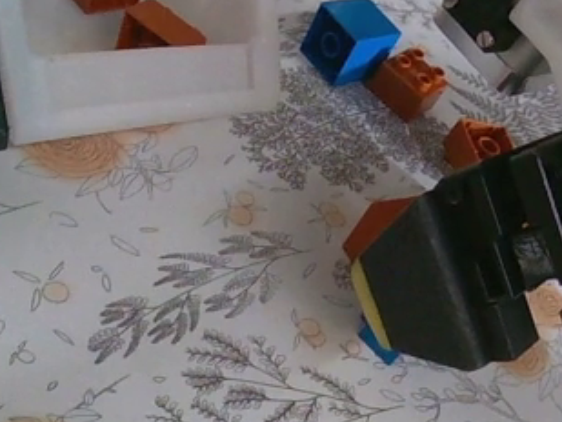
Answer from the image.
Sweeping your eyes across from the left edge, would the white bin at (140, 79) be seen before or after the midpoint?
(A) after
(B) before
B
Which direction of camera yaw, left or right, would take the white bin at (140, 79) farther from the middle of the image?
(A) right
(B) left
A
